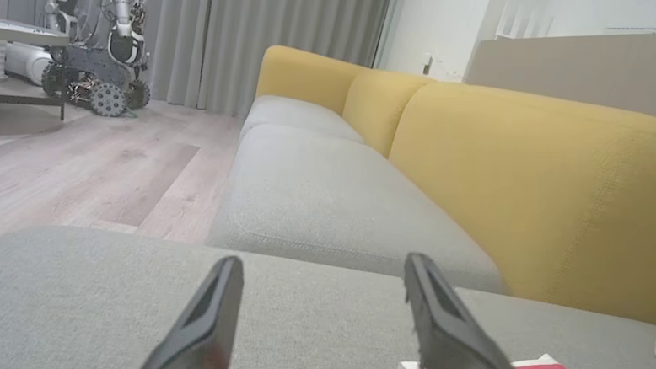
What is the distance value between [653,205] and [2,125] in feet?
7.985

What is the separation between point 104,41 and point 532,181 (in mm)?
3395

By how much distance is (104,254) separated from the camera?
439mm

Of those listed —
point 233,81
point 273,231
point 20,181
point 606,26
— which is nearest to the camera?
point 273,231

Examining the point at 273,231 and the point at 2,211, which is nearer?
the point at 273,231

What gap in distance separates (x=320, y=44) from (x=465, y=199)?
289.1 centimetres

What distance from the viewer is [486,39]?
1.931 metres

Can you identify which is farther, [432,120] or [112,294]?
[432,120]

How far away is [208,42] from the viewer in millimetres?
3535

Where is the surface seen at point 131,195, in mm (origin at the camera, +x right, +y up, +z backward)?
(-724, -42, -1509)

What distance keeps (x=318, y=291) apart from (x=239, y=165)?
67.6cm

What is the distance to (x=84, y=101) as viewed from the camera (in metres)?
2.640

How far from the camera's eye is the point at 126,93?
2720 millimetres

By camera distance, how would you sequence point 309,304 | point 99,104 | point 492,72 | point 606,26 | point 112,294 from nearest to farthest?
point 112,294, point 309,304, point 606,26, point 492,72, point 99,104

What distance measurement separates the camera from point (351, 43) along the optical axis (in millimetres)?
3688

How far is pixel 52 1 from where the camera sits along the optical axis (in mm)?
2965

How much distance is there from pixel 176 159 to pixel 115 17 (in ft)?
3.759

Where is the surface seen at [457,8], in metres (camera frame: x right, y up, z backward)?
(0.653, 0.884, -2.199)

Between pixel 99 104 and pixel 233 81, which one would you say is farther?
pixel 233 81

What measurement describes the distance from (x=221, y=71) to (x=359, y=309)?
11.400ft

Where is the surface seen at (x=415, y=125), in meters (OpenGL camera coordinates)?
(0.321, 0.216, -1.565)

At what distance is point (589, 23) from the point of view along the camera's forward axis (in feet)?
5.366

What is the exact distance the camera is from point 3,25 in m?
1.786
